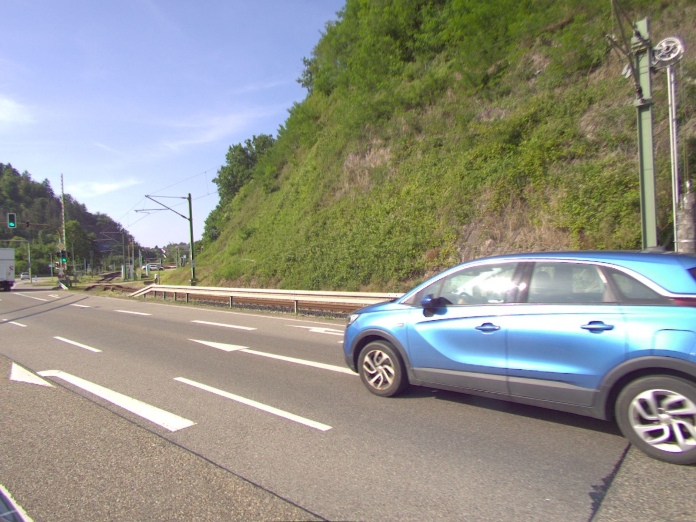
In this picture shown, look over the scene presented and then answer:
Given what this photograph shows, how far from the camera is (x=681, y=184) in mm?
13169

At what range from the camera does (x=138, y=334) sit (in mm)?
10372

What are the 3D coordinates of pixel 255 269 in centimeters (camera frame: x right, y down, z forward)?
(-603, 57, 2797)

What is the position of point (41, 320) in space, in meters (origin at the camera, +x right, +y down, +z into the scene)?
(-10.91, 2.07, 14.72)

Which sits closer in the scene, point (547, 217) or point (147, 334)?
point (147, 334)

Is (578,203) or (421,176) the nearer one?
(578,203)

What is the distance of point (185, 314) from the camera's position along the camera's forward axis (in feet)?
52.1

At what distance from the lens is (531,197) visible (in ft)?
54.8

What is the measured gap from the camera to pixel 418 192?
20.9m

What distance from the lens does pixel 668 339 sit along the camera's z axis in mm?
3279

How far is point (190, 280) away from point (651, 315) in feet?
130

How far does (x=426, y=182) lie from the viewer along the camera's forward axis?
2098 centimetres

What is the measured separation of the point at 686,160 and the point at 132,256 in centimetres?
6359

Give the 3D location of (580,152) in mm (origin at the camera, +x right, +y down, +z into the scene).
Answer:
(8286, -3778, 16220)

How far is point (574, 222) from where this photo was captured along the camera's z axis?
1452 centimetres

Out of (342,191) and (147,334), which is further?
(342,191)

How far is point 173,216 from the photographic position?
1328 inches

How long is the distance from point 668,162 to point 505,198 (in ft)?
16.4

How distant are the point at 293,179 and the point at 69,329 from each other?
1287 inches

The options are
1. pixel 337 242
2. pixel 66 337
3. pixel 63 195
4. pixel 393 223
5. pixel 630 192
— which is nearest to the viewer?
pixel 66 337

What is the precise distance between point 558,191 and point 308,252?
12750 millimetres

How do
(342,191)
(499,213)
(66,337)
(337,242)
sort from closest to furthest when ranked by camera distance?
(66,337) < (499,213) < (337,242) < (342,191)

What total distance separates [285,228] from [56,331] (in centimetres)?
2247
